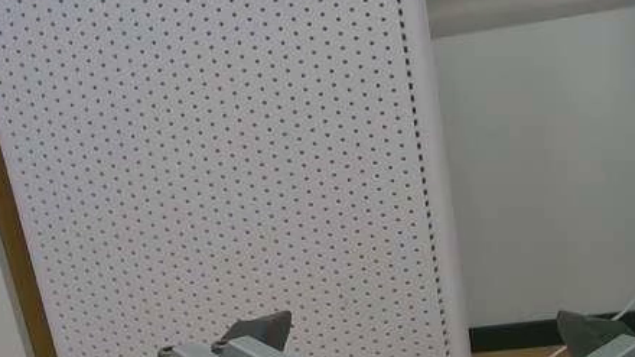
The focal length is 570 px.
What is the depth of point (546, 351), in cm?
121.1
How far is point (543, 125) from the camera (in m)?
1.164
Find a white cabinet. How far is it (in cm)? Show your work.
Pixel: (207, 127)
Edge pixels: (10, 171), (434, 100)
Span in pixels = sqrt((434 - 10)**2 + (171 - 100)**2) = 430 px
Actual span ~ 54.0 cm
Distance = focal length * actual span / span in pixels = 570 * 54.0 / 430 = 71.6 cm
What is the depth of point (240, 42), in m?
0.659
